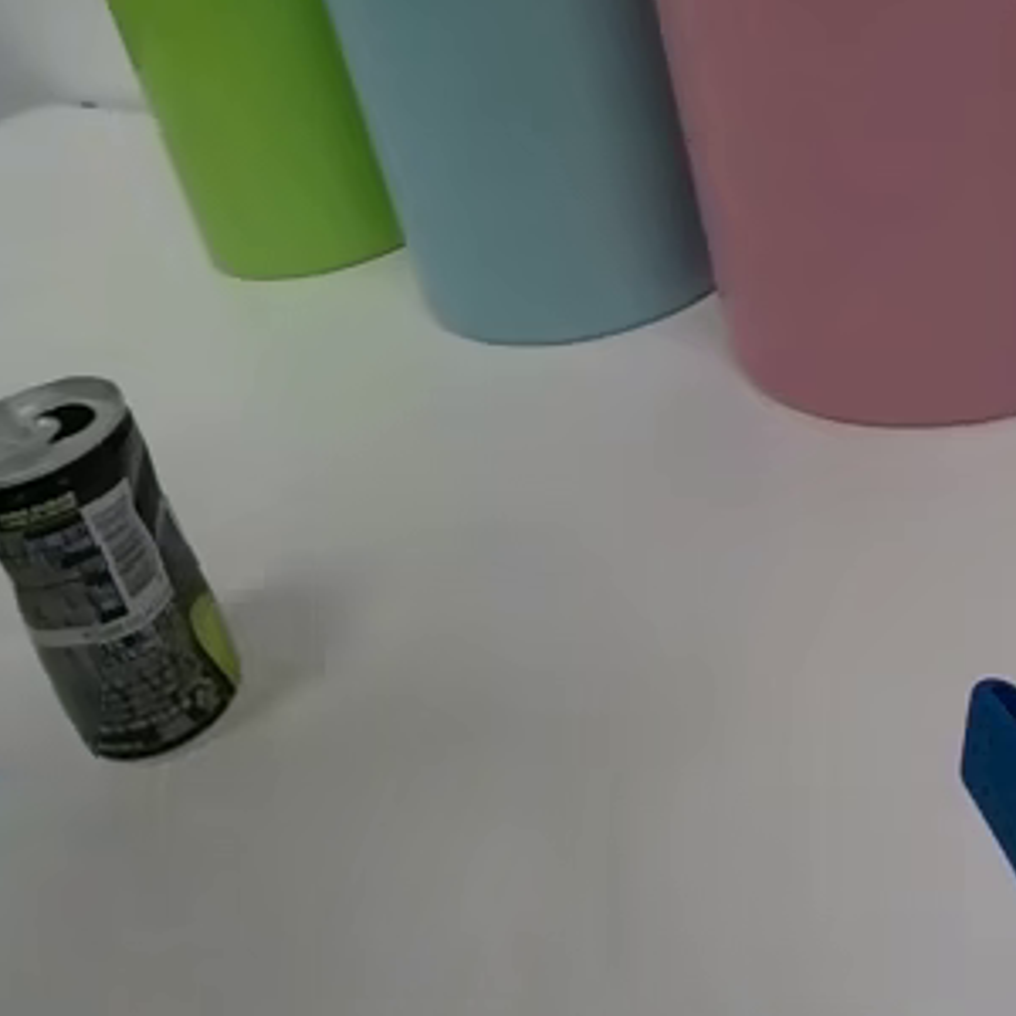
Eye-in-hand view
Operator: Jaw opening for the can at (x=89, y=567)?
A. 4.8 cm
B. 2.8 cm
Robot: A.
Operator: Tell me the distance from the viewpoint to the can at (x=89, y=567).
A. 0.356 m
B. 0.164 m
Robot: A.
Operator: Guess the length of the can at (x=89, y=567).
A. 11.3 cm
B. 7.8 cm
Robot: A.
